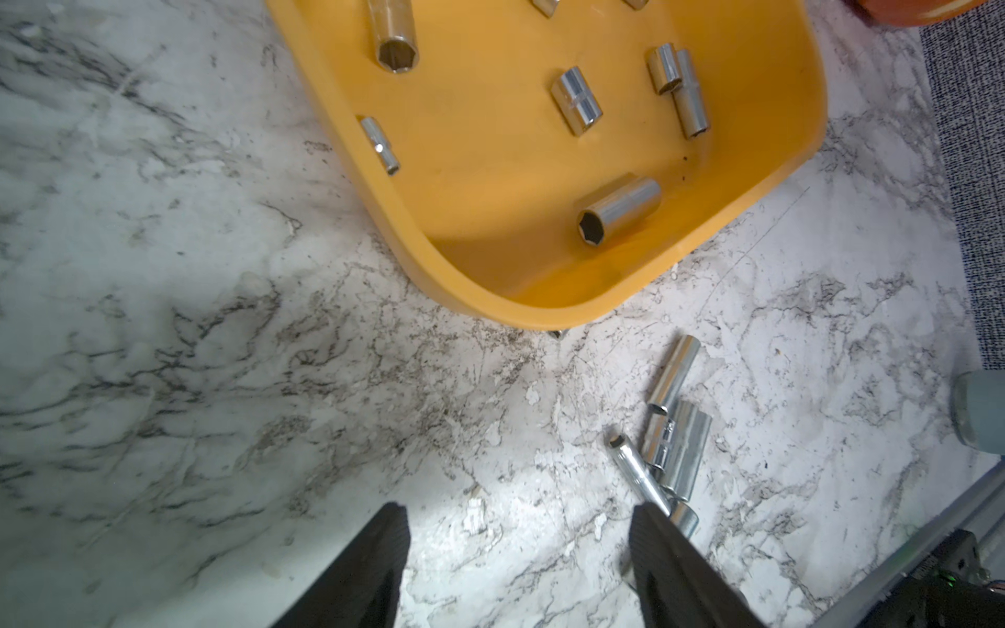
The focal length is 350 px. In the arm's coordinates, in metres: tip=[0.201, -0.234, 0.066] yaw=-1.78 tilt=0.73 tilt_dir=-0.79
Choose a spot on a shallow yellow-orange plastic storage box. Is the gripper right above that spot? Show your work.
Shallow yellow-orange plastic storage box: at (476, 210)
Going straight down, the gripper lands at: (452, 466)
Gap right in the image ≈ 0.009 m
Gap up in the image ≈ 0.103 m
Image right, in the arm's axes = (cos(yaw), sin(yaw)) = (cos(-1.78), sin(-1.78)) = (-0.208, -0.978)
Image up, in the arm's axes = (-sin(yaw), cos(yaw)) = (0.978, -0.208)
Move = gap right * image right + gap up * image up = 0.009 * (-0.208, -0.978) + 0.103 * (0.978, -0.208) = (0.099, -0.030) m
Target = tip + move = (0.201, -0.234) + (0.099, -0.030) = (0.300, -0.264) m
Length of the move = sqrt(0.099^2 + (-0.030)^2) = 0.103 m
Lined up (within 0.02 m)? 0.103 >= 0.02, so no
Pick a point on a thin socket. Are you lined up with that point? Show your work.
Thin socket: at (685, 349)
Going straight down, the gripper lands at: (452, 466)
Gap right in the image ≈ 0.129 m
Gap up in the image ≈ 0.046 m
Image right, in the arm's axes = (cos(yaw), sin(yaw)) = (cos(-1.78), sin(-1.78)) = (-0.208, -0.978)
Image up, in the arm's axes = (-sin(yaw), cos(yaw)) = (0.978, -0.208)
Move = gap right * image right + gap up * image up = 0.129 * (-0.208, -0.978) + 0.046 * (0.978, -0.208) = (0.018, -0.136) m
Target = tip + move = (0.201, -0.234) + (0.018, -0.136) = (0.219, -0.370) m
Length of the move = sqrt(0.018^2 + (-0.136)^2) = 0.137 m
Lined up (within 0.02 m)? 0.137 >= 0.02, so no
